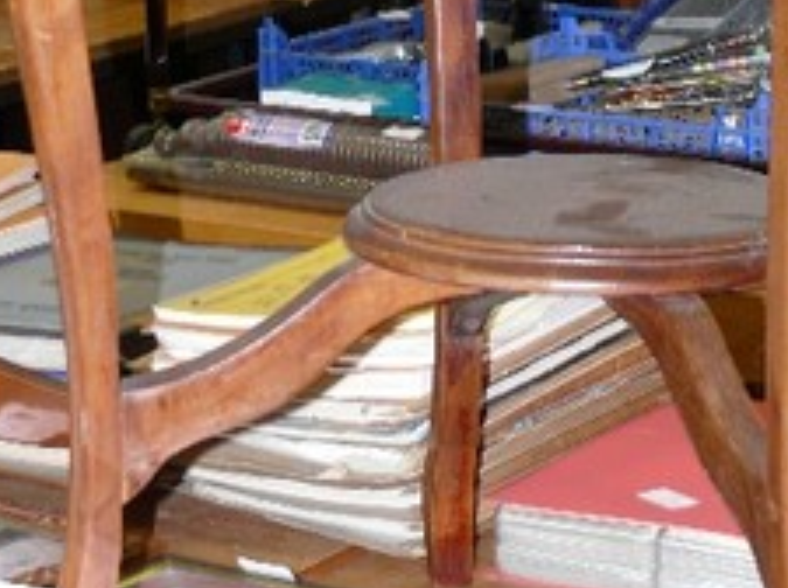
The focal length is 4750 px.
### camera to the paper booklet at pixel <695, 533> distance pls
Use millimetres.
2674 mm

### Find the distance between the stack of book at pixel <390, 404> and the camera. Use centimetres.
279.2 cm

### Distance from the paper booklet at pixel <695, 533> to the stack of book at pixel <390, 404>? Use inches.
8.7 in

